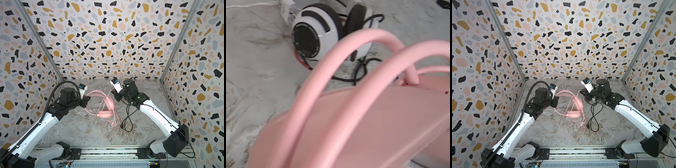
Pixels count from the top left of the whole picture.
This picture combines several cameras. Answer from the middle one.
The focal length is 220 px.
The distance from the camera to the white headset @ [315, 28] is 16 inches.
Of the spot at pixel [355, 89] and the spot at pixel [234, 162], the camera is farther from the spot at pixel [234, 162].
Given the spot at pixel [274, 96] and the spot at pixel [299, 117], the farther one from the lens is the spot at pixel [274, 96].
Seen from the camera, the spot at pixel [270, 67] lies at a depth of 17 inches.
